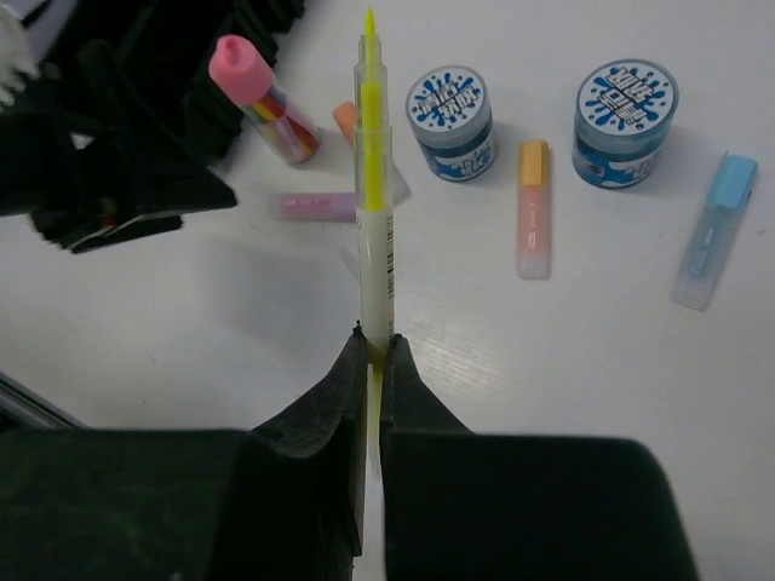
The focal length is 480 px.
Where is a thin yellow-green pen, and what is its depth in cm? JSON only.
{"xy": [374, 206], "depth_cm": 12.3}
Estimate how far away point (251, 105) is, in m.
0.391
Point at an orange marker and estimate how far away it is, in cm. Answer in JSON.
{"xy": [533, 206], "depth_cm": 37.2}
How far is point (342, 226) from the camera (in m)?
0.434
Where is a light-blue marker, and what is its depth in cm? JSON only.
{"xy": [715, 231], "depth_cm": 32.9}
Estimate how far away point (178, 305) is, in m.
0.464
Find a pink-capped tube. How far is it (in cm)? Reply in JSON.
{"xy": [259, 97], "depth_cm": 38.4}
